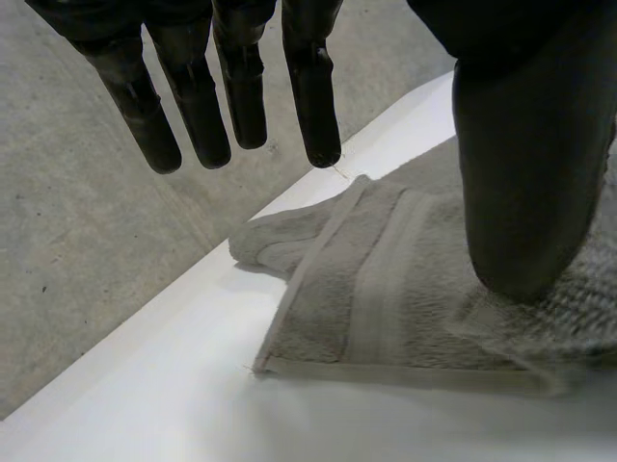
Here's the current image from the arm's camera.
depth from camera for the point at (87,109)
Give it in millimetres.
Around 529mm.
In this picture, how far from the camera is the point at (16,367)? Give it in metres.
Around 0.465m.
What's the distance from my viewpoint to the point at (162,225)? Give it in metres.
Around 0.579m.
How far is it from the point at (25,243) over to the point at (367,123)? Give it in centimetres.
Around 67.5cm.
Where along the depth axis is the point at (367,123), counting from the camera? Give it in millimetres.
Around 856mm.
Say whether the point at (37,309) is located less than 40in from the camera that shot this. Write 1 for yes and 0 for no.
1
